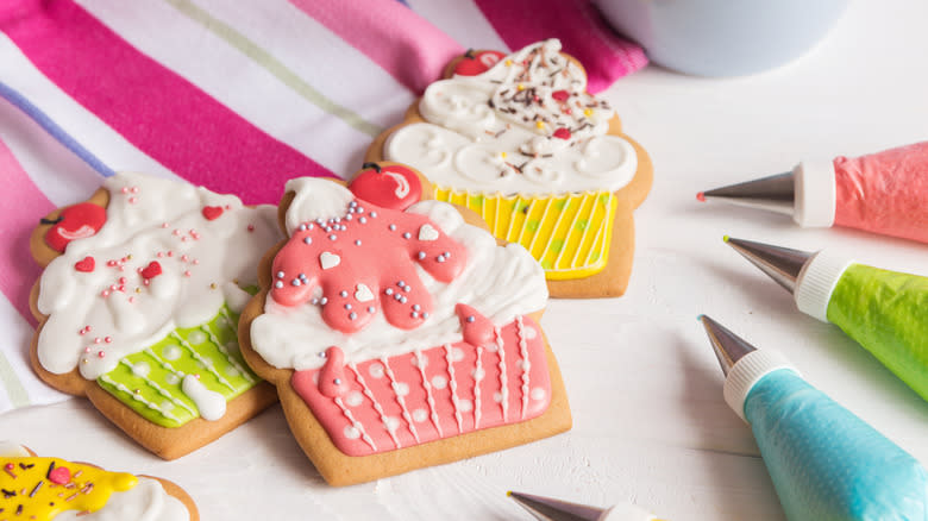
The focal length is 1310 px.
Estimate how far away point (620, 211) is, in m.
0.394
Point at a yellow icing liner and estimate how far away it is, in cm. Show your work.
Pixel: (549, 227)
Edge pixels: (434, 194), (610, 242)
Size in pixels = √((610 − 434)² + (242 − 194)²) = 182 px
Actual size ≈ 5.4 cm
Distance from the camera = focal length × actual size ÷ size in pixels = 1310 × 5.4 ÷ 182 = 38.9 cm
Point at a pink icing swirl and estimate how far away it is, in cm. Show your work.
Pixel: (365, 265)
Edge pixels: (273, 275), (465, 256)
Size in pixels = √((465 − 273)² + (275 − 256)²) = 193 px
Actual size ≈ 5.3 cm
Distance from the camera = focal length × actual size ÷ size in pixels = 1310 × 5.3 ÷ 193 = 36.0 cm
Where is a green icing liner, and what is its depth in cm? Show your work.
Pixel: (176, 362)
Edge pixels: (117, 397), (238, 349)
Size in pixels = √((238 − 117)² + (397 − 349)²) = 130 px
Actual size ≈ 3.5 cm
Distance from the camera = focal length × actual size ÷ size in pixels = 1310 × 3.5 ÷ 130 = 35.3 cm
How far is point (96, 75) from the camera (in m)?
0.427
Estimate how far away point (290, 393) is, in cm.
34.3
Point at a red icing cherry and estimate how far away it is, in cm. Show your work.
Pixel: (387, 186)
Edge pixels: (351, 182), (421, 190)
Size in pixels = √((421 − 351)² + (190 − 182)²) = 70 px
Actual size ≈ 2.1 cm
Distance from the camera = focal length × actual size ÷ size in pixels = 1310 × 2.1 ÷ 70 = 39.3 cm
